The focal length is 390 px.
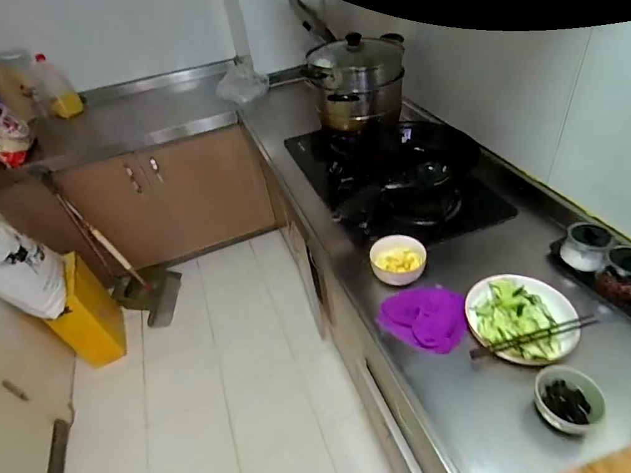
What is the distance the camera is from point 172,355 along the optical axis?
1765mm

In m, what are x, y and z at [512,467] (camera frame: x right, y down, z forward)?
(0.320, 0.374, 0.605)

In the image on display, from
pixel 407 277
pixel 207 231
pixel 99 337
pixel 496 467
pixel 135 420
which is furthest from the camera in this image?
pixel 207 231

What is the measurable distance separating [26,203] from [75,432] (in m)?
0.938

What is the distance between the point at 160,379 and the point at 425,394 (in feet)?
4.445

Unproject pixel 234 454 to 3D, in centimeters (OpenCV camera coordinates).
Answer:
(-28.3, 77.4, 140.2)

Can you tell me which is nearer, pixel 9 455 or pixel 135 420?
pixel 9 455

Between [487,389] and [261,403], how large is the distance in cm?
109.6

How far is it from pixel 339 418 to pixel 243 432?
14.12 inches

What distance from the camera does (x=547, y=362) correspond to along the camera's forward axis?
62.3 cm

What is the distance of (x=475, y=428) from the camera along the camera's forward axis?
2.105 ft

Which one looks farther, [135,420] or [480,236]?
[135,420]

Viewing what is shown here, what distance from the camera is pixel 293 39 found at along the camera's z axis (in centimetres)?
173.4

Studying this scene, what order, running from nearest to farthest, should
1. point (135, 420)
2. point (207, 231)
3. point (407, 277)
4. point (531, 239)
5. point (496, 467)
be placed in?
point (496, 467) → point (407, 277) → point (531, 239) → point (135, 420) → point (207, 231)

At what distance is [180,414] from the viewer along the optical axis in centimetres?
155.7

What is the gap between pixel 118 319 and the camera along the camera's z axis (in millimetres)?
1889

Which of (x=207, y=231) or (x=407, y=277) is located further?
(x=207, y=231)

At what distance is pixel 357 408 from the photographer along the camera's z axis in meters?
1.439

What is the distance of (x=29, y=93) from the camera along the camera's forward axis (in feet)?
6.081

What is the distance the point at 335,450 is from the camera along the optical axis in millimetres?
1380

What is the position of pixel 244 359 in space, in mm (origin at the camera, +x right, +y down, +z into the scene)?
(-292, 521, 1666)

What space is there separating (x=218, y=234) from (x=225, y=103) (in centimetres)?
76.0

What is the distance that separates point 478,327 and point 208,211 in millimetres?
1703
